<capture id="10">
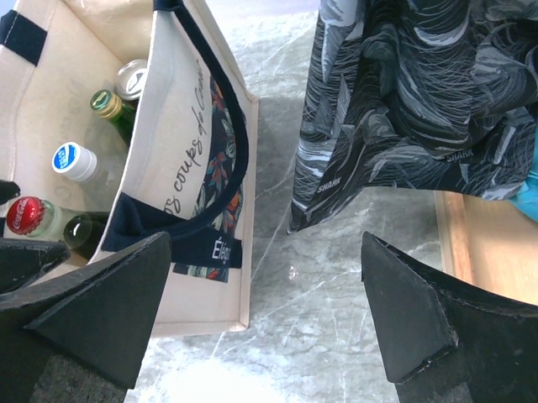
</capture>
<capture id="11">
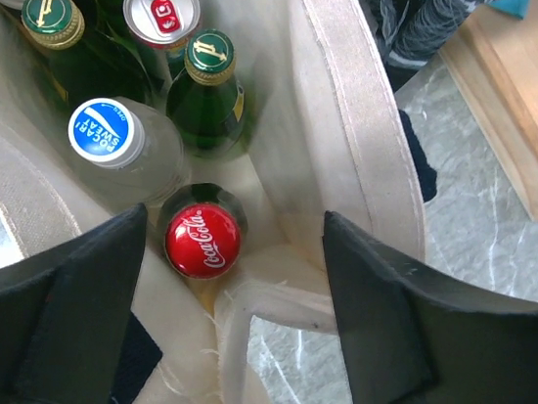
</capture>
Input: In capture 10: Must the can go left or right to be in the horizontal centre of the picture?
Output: right
